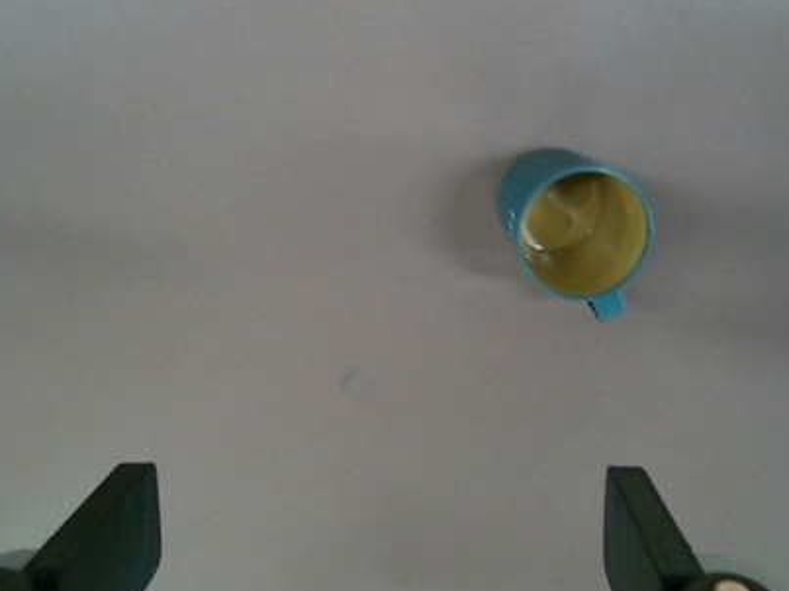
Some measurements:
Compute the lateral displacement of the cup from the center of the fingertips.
For the cup: 113 mm right.
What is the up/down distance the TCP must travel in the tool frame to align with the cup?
Jog 32 mm up.
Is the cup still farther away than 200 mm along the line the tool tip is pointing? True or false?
True.
